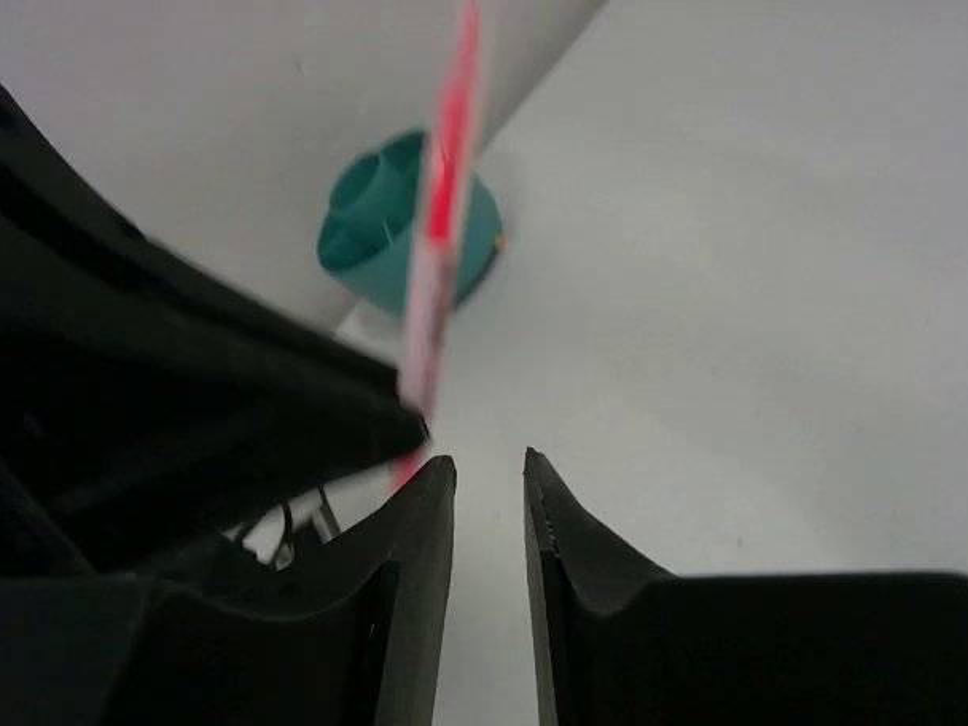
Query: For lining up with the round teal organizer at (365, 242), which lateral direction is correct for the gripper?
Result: left
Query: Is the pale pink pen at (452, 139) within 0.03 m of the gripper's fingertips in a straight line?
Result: No
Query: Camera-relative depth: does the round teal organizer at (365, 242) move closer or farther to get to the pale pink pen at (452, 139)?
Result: closer
